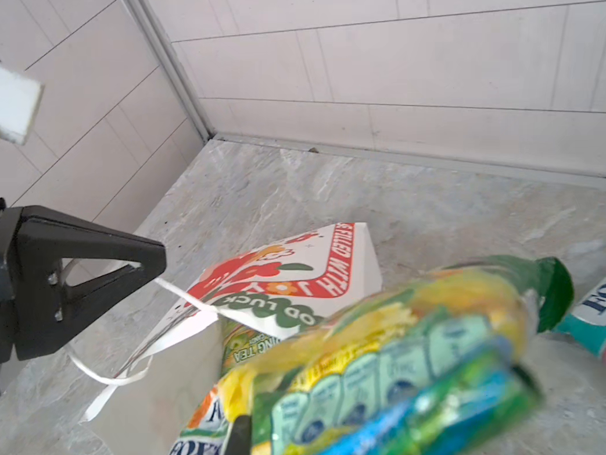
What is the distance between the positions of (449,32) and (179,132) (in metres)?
0.562

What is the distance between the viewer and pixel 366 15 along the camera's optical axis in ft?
1.677

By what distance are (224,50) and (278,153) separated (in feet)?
0.645

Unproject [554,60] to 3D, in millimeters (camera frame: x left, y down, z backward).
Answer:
(-271, -172, -461)

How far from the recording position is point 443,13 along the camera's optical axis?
0.471m

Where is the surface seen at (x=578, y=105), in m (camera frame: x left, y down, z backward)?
(-0.309, -0.132, -0.485)

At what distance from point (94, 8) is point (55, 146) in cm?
23.3

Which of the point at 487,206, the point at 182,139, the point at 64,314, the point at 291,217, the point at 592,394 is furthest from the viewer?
the point at 182,139

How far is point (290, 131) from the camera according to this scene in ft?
2.451

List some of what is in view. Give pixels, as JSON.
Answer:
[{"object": "green-yellow packet", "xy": [383, 368]}]

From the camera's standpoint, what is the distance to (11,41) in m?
0.534

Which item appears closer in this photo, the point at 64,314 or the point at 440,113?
the point at 64,314

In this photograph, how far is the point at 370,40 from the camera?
534mm

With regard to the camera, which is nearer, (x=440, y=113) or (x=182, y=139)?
(x=440, y=113)

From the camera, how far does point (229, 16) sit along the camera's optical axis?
611mm

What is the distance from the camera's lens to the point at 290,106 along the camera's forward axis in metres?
0.699

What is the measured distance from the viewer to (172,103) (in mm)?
791

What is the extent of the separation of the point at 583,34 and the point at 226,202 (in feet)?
1.685
